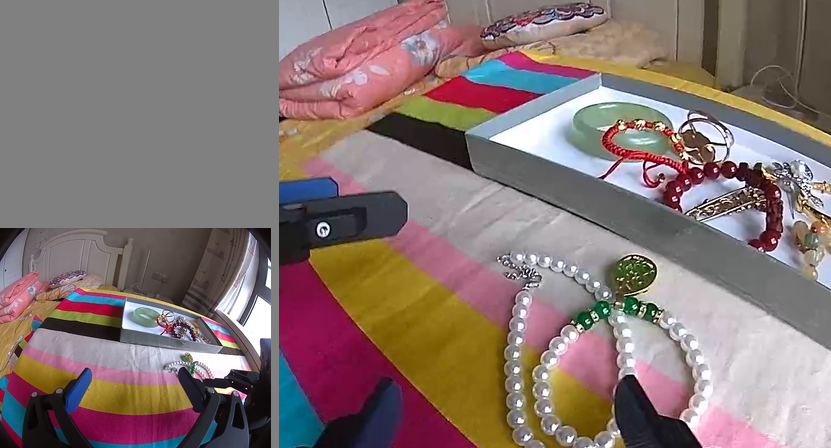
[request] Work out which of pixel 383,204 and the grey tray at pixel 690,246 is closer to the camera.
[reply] Pixel 383,204
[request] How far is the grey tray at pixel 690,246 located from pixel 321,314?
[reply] Roughly 19.4 centimeters
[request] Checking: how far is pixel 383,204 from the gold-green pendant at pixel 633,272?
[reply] Roughly 11.6 centimeters
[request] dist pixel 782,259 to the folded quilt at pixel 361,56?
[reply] Roughly 111.4 centimeters
